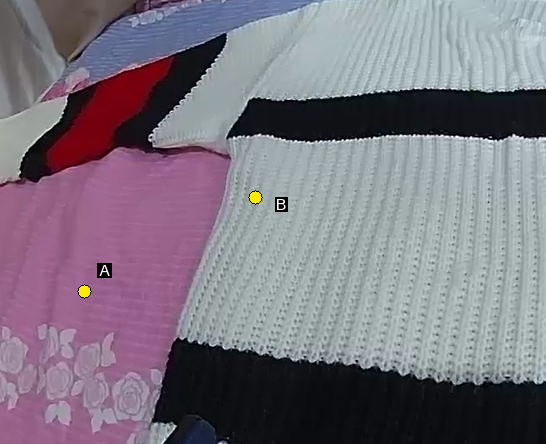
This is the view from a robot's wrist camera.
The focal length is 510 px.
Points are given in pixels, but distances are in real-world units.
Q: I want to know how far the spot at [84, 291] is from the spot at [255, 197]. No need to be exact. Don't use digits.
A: Thirteen centimetres
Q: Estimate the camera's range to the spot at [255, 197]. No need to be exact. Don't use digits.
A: Twenty-nine centimetres
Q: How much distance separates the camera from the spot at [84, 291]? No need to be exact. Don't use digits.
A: Thirty-two centimetres
